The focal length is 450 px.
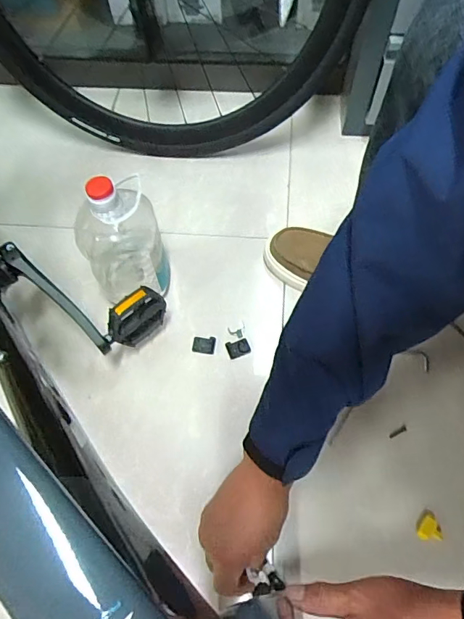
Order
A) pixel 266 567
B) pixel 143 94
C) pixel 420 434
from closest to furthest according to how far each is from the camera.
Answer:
1. pixel 266 567
2. pixel 420 434
3. pixel 143 94

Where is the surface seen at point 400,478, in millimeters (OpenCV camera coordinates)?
(236, 237, 633)

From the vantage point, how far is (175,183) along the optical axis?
86.7 centimetres

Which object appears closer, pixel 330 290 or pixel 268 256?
pixel 330 290

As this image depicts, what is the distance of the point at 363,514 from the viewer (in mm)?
599

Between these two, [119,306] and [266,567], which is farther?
[119,306]

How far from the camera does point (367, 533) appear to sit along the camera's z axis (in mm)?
588

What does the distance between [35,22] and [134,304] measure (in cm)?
61.4

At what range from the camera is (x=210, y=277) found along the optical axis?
2.575 ft

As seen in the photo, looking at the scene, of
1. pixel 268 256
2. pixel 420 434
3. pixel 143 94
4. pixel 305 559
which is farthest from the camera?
pixel 143 94

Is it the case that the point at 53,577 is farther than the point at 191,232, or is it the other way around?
the point at 191,232

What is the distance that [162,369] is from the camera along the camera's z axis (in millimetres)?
712

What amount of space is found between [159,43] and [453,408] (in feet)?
2.962

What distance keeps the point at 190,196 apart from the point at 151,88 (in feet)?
0.963

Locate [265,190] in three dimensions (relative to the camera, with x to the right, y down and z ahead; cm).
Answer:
(6.5, -23.0, 87.3)

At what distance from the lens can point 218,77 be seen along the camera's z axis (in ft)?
3.092

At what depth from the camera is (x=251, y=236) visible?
82.4 cm

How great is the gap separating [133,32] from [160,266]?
552 millimetres

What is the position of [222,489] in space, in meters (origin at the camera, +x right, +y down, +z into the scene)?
(-0.009, 0.180, 0.451)

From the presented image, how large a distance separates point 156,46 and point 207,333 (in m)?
0.645

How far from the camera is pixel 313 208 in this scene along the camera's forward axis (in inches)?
33.54

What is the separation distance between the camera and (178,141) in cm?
87.5

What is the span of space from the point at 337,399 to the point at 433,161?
0.218m
